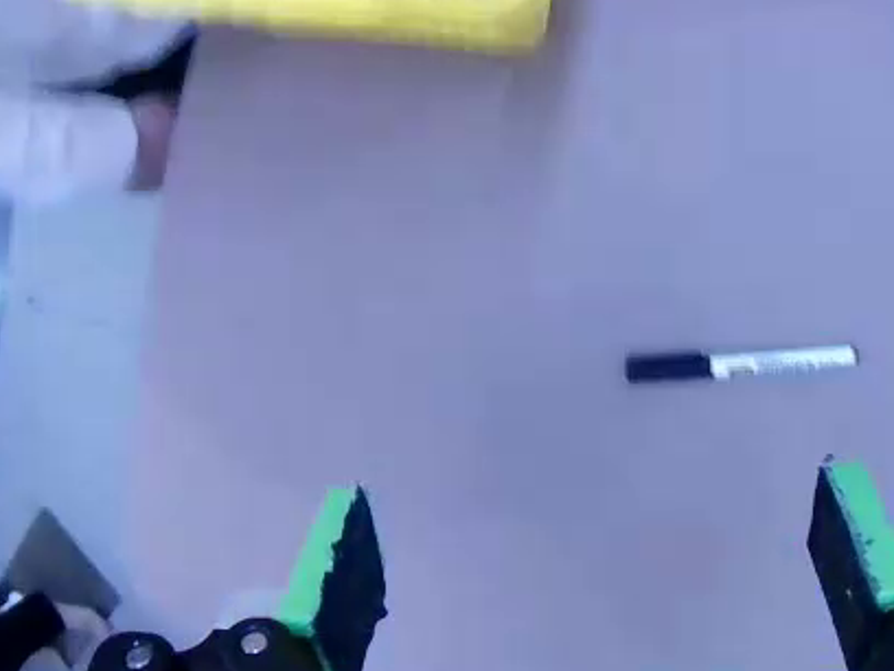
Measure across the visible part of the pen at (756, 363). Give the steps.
Actual size ≈ 13.8 cm
Edges: (625, 369), (855, 360)
Size in pixels = sqrt((855 - 625)^2 + (369 - 360)^2) = 230 px
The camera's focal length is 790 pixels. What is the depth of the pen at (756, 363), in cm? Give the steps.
Distance = focal length * actual size / size in pixels = 790 * 13.8 / 230 = 47.4 cm
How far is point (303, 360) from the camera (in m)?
0.49
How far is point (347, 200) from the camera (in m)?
0.49
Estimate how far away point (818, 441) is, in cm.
45.2
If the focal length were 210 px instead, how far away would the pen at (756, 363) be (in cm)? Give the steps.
Distance = focal length * actual size / size in pixels = 210 * 13.8 / 230 = 12.6 cm
